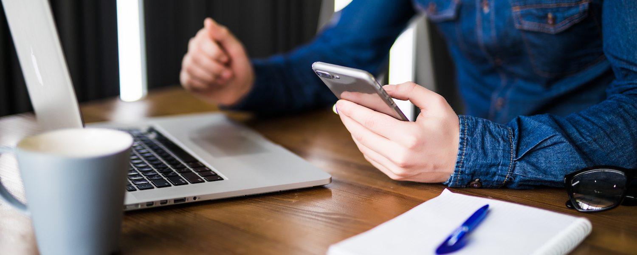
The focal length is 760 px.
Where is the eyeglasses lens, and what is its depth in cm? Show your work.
Pixel: (598, 188)
Edge pixels: (573, 196), (625, 182)
Apparent span = √((625 - 573)² + (196 - 182)²) = 54 px
Actual span ≈ 5.9 cm
Distance = focal length × actual span / apparent span = 760 × 5.9 / 54 = 83.0 cm
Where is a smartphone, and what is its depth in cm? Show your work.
Pixel: (356, 87)
Edge pixels: (312, 64), (407, 119)
Apparent span = √((407 - 312)² + (119 - 64)²) = 110 px
Actual span ≈ 11.6 cm
Distance = focal length × actual span / apparent span = 760 × 11.6 / 110 = 80.1 cm
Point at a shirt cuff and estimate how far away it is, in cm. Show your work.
Pixel: (483, 154)
Edge pixels: (476, 187), (489, 121)
Apparent span = √((489 - 476)² + (187 - 121)²) = 67 px
Actual span ≈ 7.7 cm
Distance = focal length × actual span / apparent span = 760 × 7.7 / 67 = 87.3 cm
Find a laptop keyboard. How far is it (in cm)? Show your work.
Pixel: (163, 164)
Edge pixels: (131, 154), (221, 179)
Apparent span = √((221 - 131)² + (179 - 154)²) = 93 px
Actual span ≈ 11.2 cm
Distance = focal length × actual span / apparent span = 760 × 11.2 / 93 = 91.5 cm
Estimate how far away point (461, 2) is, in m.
1.274
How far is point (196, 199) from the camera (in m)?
0.811
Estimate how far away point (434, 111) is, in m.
0.847
